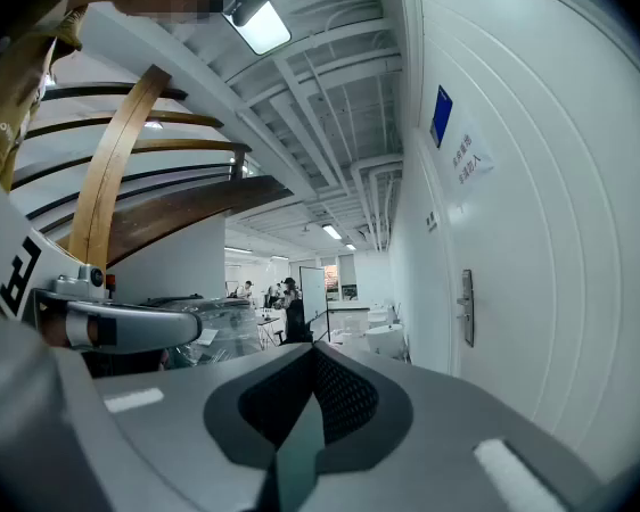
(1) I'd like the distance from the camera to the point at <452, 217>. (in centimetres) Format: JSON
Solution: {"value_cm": 71.7}
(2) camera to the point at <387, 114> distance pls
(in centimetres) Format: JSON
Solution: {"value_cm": 128.3}
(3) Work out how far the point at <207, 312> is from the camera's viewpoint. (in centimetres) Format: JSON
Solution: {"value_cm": 93.1}
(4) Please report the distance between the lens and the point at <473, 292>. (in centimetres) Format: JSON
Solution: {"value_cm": 57.8}
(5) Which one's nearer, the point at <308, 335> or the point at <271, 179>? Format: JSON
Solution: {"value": "point at <271, 179>"}
